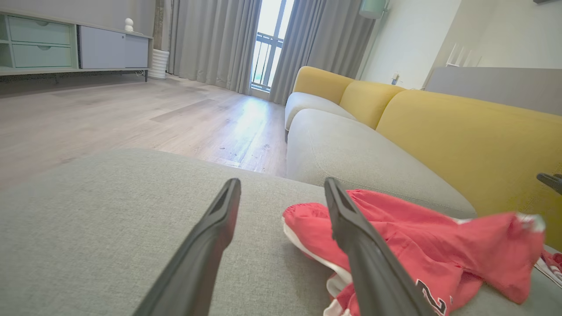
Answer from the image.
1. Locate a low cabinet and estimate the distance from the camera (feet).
(66,48), 4.7 feet
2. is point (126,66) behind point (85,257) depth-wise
yes
